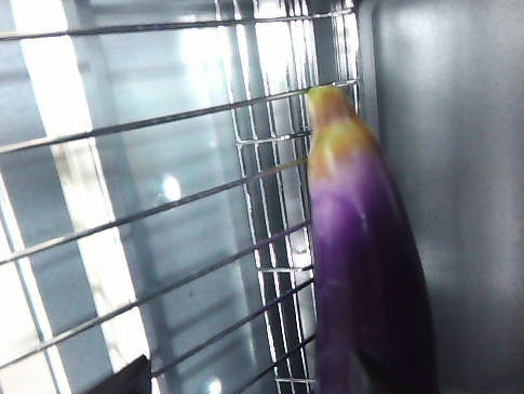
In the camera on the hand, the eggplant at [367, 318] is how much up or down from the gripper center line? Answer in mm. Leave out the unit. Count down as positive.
-13
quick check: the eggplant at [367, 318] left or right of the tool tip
right
